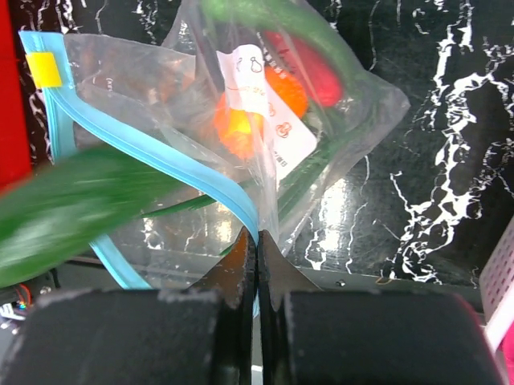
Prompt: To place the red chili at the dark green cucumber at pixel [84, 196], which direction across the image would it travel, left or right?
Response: left

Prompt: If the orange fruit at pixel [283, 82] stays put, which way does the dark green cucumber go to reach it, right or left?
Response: right

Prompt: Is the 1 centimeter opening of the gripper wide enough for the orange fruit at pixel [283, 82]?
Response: no

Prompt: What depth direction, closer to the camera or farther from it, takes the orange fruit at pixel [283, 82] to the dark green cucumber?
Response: closer

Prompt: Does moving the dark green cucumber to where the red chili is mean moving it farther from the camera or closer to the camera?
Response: farther

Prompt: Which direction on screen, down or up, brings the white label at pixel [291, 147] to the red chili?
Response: up

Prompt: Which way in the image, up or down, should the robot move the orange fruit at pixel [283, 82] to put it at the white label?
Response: down

